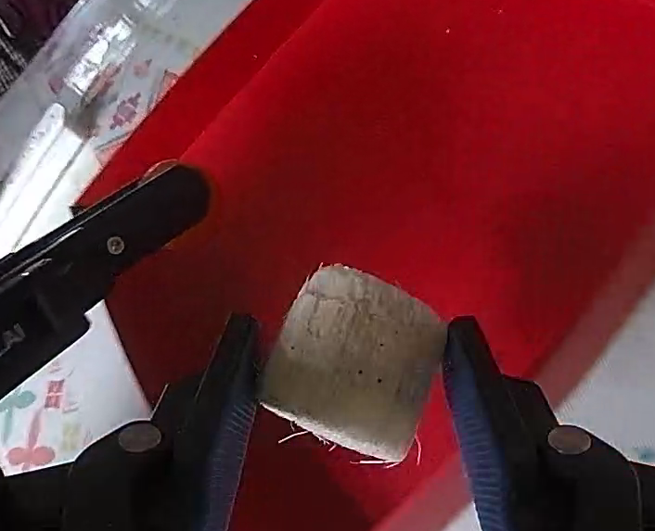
> Measure the spot at column 618, row 360 to the spot at column 186, row 442, straight line. In inches, please. Roughly is fine.
5in
> How far is the spot at column 618, row 360 from me, looking through this camera? In inches, please. Roughly is fine.
5in
> Tell me the distance from the camera to the spot at column 493, row 147. In inches, please. Roughly is fine.
7in
